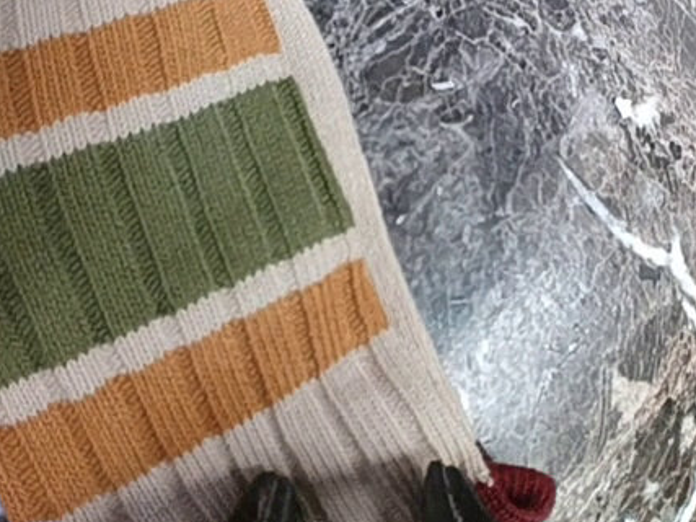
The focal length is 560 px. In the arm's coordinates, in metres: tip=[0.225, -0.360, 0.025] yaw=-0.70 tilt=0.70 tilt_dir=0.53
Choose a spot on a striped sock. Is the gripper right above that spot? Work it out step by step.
Striped sock: pixel (111, 173)
Going straight down, the gripper lands at: (355, 485)
Offset right in the image ≈ -0.044 m
Offset up in the image ≈ 0.053 m
Image right, in the arm's axes = (cos(yaw), sin(yaw)) = (cos(-0.70), sin(-0.70)) = (0.765, -0.644)
Image up, in the arm's axes = (-sin(yaw), cos(yaw)) = (0.644, 0.765)
Move = offset right × image right + offset up × image up = -0.044 × (0.765, -0.644) + 0.053 × (0.644, 0.765) = (0.000, 0.069) m
New position = tip + move = (0.225, -0.360) + (0.000, 0.069) = (0.225, -0.291) m
Length of the move = √(0.000² + 0.069²) = 0.069 m
Lined up (within 0.02 m)? 0.069 ≥ 0.02, so no
